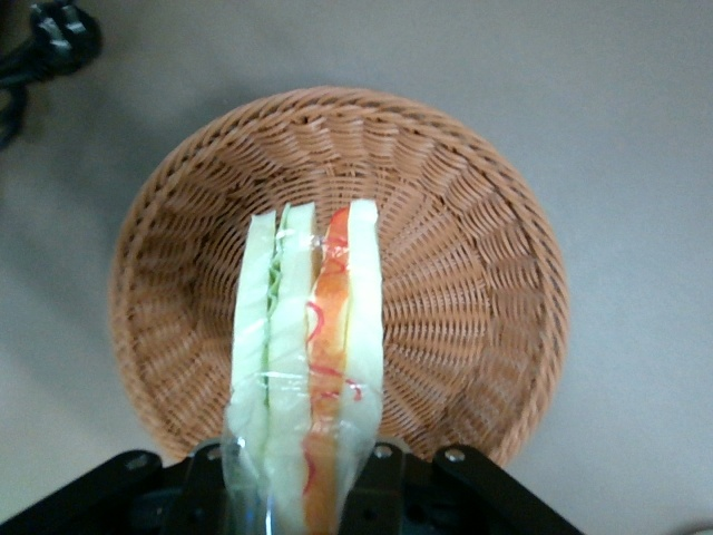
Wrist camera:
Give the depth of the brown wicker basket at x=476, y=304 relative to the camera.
Depth: 12.2 in.
